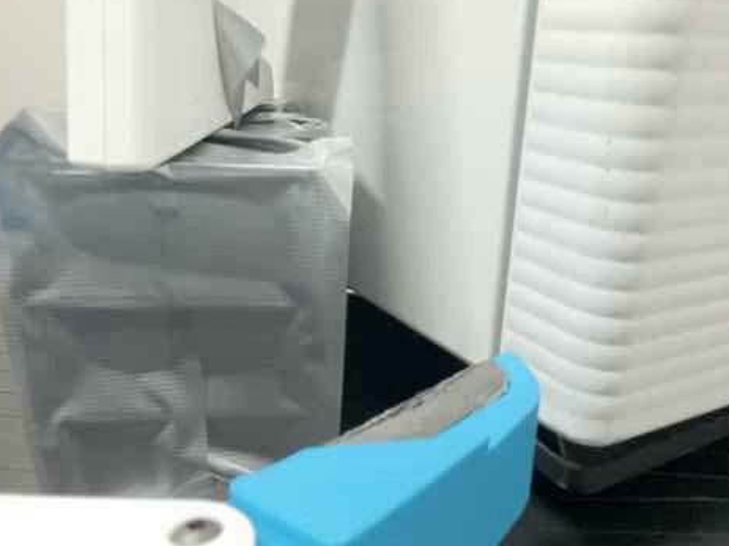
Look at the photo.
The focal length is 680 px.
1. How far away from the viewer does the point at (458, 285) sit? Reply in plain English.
Approximately 8.7 inches.
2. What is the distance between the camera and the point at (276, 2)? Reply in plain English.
I'd say 12.2 inches.
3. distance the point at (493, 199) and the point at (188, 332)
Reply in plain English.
Close to 3.8 inches.
